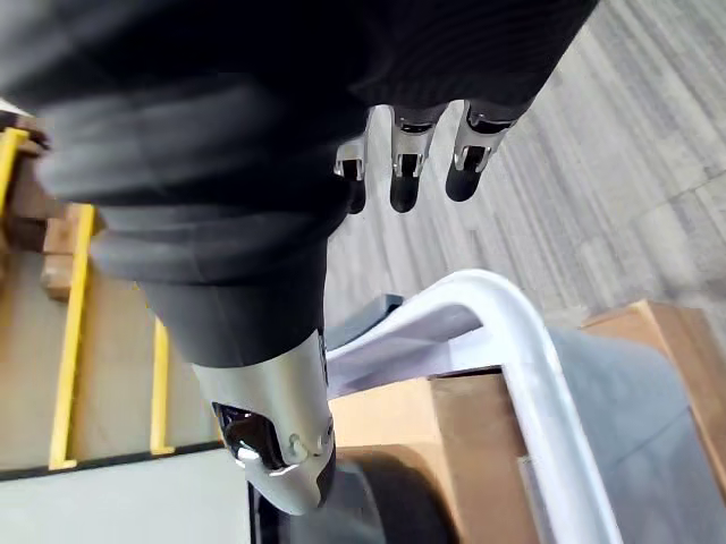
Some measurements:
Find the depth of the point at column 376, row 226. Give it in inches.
46.3 inches.
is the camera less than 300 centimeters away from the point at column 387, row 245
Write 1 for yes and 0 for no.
1
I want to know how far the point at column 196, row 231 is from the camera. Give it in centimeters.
4.9 centimeters.
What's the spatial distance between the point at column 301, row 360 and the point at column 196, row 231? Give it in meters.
0.030 meters.
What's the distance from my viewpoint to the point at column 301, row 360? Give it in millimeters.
65 millimeters.
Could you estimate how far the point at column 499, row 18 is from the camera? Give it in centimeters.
5.7 centimeters.
